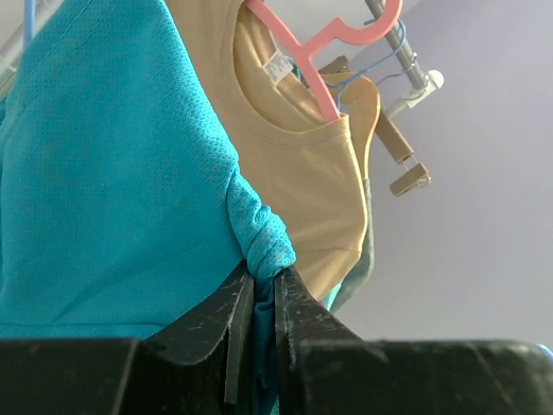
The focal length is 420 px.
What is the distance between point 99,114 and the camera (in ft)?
0.442

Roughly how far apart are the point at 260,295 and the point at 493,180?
0.685 m

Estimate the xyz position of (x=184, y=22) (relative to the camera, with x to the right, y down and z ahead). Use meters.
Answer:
(-0.114, -0.229, 0.523)

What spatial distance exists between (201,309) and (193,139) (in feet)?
0.179

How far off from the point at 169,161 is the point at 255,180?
346 millimetres

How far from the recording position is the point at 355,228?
432mm

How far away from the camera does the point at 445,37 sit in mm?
772

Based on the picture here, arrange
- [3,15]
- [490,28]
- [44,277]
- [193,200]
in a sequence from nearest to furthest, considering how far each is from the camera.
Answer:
[193,200], [44,277], [3,15], [490,28]

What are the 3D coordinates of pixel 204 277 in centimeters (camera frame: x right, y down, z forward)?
(-2.5, 2.4, 14.2)

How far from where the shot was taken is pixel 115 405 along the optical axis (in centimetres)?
3.1

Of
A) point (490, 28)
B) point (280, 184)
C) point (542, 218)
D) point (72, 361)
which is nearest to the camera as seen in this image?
point (72, 361)

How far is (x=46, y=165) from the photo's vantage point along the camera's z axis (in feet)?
0.455

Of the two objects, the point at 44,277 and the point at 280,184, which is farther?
the point at 280,184

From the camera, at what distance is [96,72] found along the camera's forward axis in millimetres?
131

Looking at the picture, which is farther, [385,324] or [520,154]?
[385,324]

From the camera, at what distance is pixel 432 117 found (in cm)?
76.4

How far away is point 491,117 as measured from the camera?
70.9 centimetres

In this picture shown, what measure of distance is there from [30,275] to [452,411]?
6.39 inches

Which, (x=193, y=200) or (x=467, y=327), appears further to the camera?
(x=467, y=327)

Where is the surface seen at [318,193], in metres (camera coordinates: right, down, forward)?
(0.046, -0.015, 0.449)

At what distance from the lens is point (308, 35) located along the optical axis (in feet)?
2.534

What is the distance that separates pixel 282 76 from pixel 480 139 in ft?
1.377
